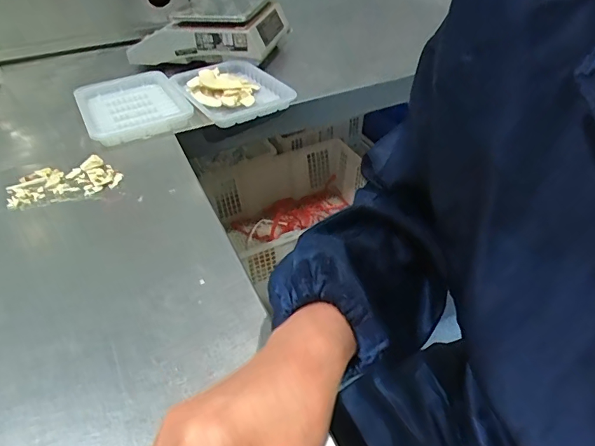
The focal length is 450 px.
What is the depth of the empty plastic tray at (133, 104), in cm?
63.3
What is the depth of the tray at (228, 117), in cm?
67.5
